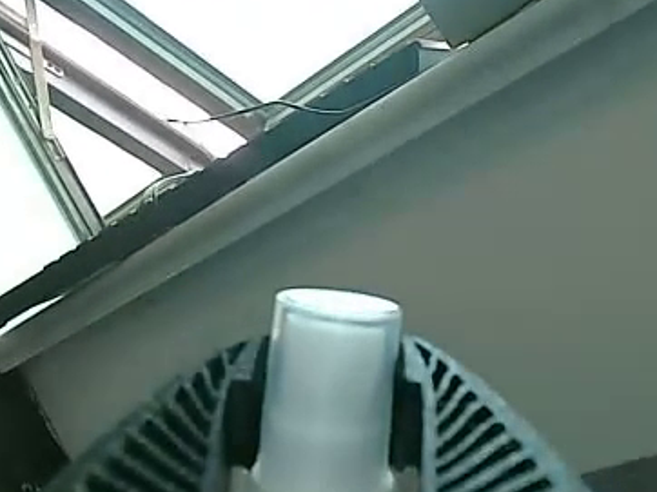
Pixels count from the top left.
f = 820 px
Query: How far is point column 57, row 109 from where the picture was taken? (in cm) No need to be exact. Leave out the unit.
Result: 111
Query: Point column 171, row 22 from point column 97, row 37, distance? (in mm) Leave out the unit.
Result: 107
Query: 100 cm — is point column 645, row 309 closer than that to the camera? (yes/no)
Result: Yes.
